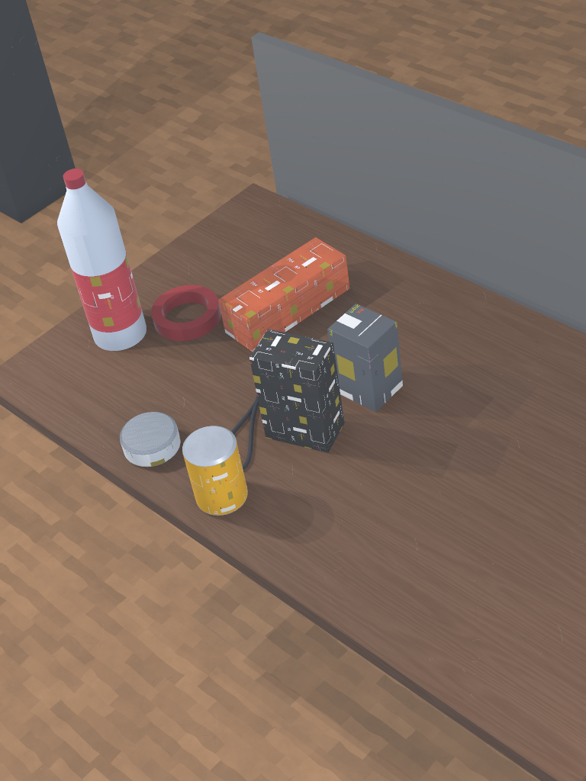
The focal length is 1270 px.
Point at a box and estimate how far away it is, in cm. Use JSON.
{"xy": [366, 356], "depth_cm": 179.0}
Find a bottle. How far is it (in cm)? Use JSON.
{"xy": [100, 265], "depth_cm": 191.5}
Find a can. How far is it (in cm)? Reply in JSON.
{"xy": [149, 439], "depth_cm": 183.3}
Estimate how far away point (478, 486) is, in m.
1.739
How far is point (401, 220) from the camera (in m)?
2.184
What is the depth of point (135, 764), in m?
2.206
